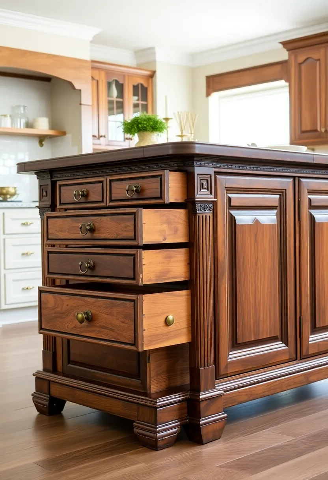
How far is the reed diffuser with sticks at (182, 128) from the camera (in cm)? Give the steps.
Edge pixels: (180, 111), (181, 141)
Actual span ≈ 13.9 cm
Span in the image = √((181 − 180)² + (141 − 111)²) = 30 px
Focal length ≈ 630 px
Depth = focal length × actual span / span in the image = 630 × 13.9 / 30 = 291.9 cm
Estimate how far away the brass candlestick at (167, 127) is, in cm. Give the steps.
Edge pixels: (170, 117), (166, 142)
Actual span ≈ 11.5 cm
Span in the image = √((170 − 166)² + (142 − 117)²) = 25 px
Depth = focal length × actual span / span in the image = 630 × 11.5 / 25 = 289.8 cm
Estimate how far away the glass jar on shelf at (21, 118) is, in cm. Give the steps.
Edge pixels: (20, 104), (20, 128)
Actual span ≈ 19.4 cm
Span in the image = 128 − 104 = 24 px
Depth = focal length × actual span / span in the image = 630 × 19.4 / 24 = 509.2 cm
